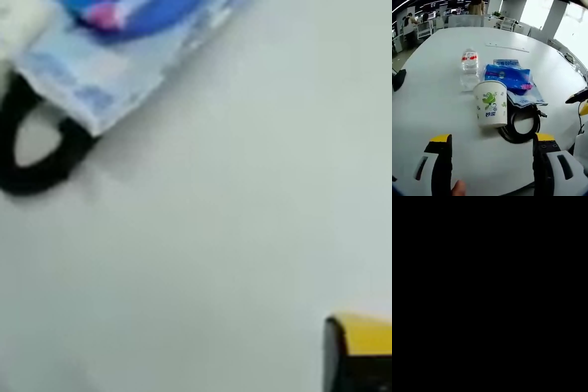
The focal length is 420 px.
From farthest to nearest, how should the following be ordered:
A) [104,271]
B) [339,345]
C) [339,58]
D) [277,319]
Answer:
[104,271]
[339,58]
[277,319]
[339,345]

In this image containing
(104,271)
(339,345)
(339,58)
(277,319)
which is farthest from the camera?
(104,271)

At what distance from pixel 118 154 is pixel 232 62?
0.262ft

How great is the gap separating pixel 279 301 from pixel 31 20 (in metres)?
0.236

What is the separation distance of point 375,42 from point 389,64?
15 mm

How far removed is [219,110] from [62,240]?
11.1 centimetres

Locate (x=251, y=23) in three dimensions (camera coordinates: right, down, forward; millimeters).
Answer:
(33, -94, 218)

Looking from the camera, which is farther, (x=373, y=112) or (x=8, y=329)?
(x=8, y=329)

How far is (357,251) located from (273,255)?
0.035 metres

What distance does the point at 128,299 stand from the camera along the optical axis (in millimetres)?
196

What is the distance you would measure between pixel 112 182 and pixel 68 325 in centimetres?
8.1

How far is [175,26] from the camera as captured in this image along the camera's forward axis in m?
0.219

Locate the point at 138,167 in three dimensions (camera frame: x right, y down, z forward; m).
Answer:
(-0.030, -0.015, 0.221)

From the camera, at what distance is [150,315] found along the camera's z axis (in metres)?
0.188

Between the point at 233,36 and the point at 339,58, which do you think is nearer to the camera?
the point at 339,58

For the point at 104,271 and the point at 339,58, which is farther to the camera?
the point at 104,271

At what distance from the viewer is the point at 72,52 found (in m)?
0.240

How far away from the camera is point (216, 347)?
0.554 feet

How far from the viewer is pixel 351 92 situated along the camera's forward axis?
178 millimetres

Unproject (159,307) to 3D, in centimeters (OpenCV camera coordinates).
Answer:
(-1.5, 5.1, 18.7)

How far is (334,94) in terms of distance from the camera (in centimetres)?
18.1

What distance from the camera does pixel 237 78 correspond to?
0.210 m

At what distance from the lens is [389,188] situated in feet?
0.516
